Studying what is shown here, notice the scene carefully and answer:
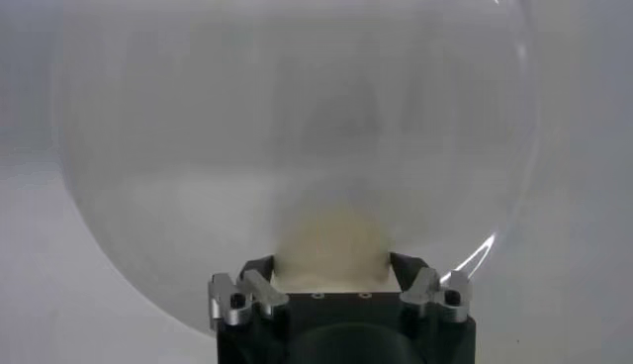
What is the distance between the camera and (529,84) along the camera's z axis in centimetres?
23.3

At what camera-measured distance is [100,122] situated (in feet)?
0.663

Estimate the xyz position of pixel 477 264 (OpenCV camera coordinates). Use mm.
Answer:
(122, 59, 250)

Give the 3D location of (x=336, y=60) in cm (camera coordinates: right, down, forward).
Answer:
(1.2, -8.5, 21.8)

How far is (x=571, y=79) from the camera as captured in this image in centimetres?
24.5

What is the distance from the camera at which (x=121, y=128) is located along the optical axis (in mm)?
206

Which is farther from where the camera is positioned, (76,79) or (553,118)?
(553,118)

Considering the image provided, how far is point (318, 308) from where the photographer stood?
0.498 feet

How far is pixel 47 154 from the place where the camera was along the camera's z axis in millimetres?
213

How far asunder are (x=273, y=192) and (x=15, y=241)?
17.7cm

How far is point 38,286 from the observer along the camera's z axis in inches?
8.79

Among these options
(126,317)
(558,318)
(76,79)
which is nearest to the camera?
(76,79)

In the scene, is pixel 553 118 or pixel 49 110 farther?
pixel 553 118

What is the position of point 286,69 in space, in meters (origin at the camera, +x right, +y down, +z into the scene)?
(-0.022, -0.078, 0.216)

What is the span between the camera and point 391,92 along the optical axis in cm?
22.6

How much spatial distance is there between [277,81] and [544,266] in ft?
0.847

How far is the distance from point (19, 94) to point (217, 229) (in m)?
0.151

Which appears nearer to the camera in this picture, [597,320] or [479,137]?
[479,137]

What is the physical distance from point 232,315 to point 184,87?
0.480ft

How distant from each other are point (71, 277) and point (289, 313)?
0.579 feet

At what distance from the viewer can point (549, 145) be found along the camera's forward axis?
0.813 feet

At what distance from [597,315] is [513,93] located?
0.212 meters

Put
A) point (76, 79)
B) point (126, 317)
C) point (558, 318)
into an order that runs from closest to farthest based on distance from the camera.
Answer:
point (76, 79)
point (126, 317)
point (558, 318)
